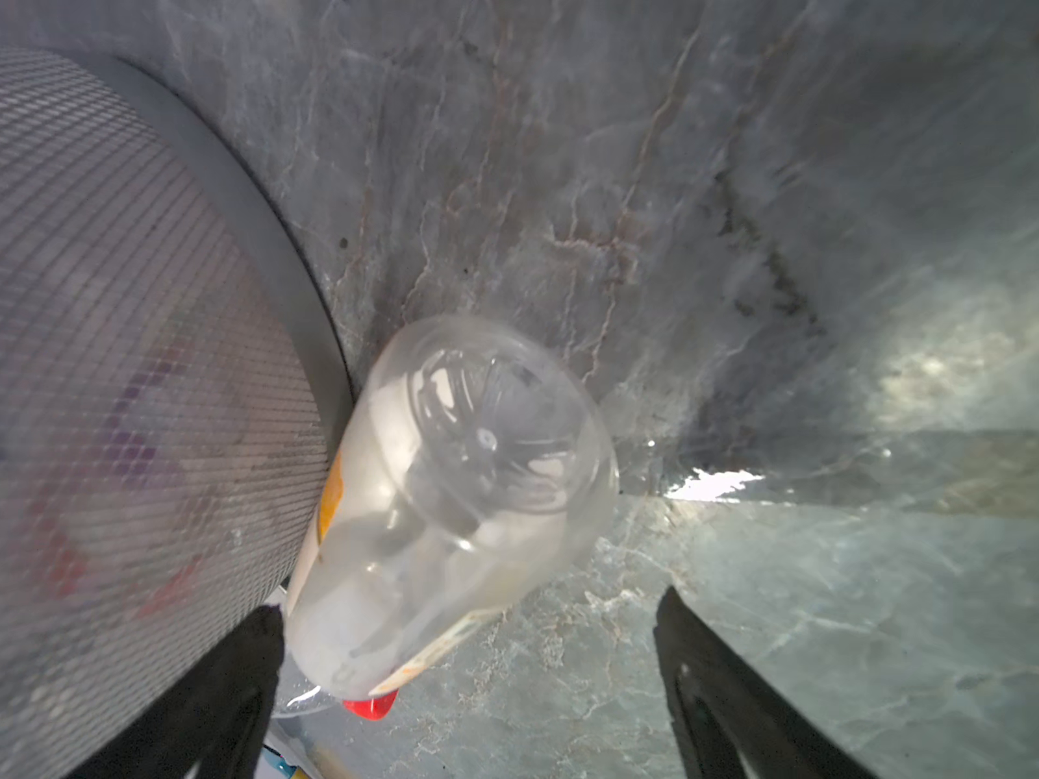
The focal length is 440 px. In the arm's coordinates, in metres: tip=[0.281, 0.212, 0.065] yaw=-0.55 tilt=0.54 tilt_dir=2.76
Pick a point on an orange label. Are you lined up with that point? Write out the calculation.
Orange label: at (332, 493)
Where the gripper would land: (467, 624)
Gap right in the image ≈ -0.037 m
Gap up in the image ≈ 0.017 m
Image right, in the arm's axes = (cos(yaw), sin(yaw)) = (cos(-0.55), sin(-0.55)) = (0.853, -0.523)
Image up, in the arm's axes = (-sin(yaw), cos(yaw)) = (0.523, 0.853)
Move = gap right × image right + gap up × image up = -0.037 × (0.853, -0.523) + 0.017 × (0.523, 0.853) = (-0.023, 0.034) m
New position = tip + move = (0.281, 0.212) + (-0.023, 0.034) = (0.258, 0.246) m
Length of the move = √((-0.023)² + 0.034²) = 0.041 m
Lined up (within 0.02 m)? 0.041 ≥ 0.02, so no
